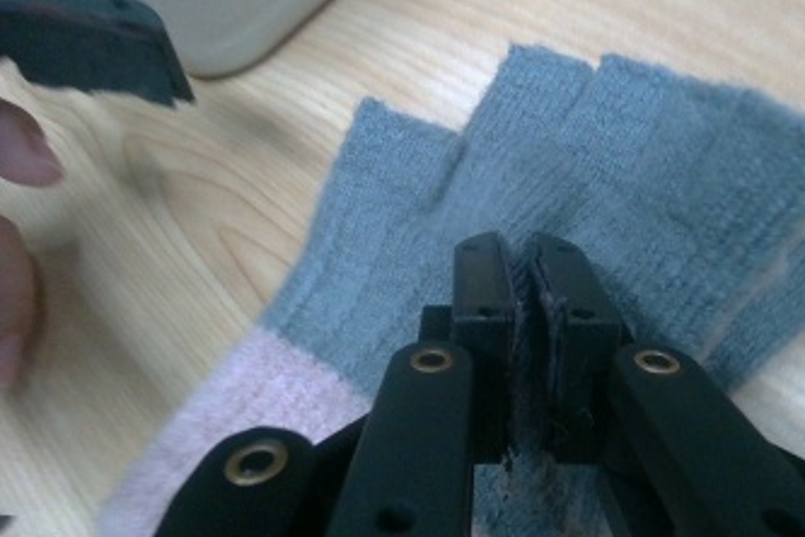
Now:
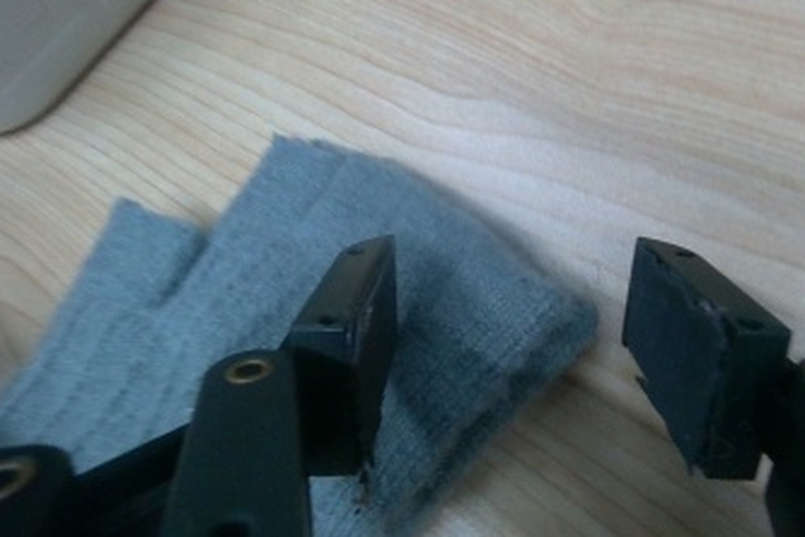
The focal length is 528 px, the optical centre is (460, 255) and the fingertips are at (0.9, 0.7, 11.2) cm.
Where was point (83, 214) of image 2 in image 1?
[304, 156]
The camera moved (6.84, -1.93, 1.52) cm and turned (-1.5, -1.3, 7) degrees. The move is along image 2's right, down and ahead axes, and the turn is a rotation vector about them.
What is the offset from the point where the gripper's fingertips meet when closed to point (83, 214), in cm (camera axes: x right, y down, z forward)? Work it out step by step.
In image 1: (304, 156)
Lens distortion: small
Corrected for the turn = (304, 156) rotated by (1.5, 1.3, -7) degrees = (305, 161)
Disparity in x = 305 - 83 = 222 px
Pixels from centre = 305 - 460 = -155 px
Depth = (focal length * move right - pixels from centre * move ahead) / disparity = (528 * 6.84 - (-155) * 1.52) / 222 = (3611.52 - (-235.6)) / 222 = 3847.12 / 222 = 17.3 cm
Right of the camera ~ -12.5 cm
Down from the camera ~ -1.4 cm
From the fingertips = (right, down, depth) - fingertips = (-12.5, -1.4, 17.3) - (0.9, 0.7, 11.2) = (-13.4, -2.1, 6.1) cm
Between the fingers? no
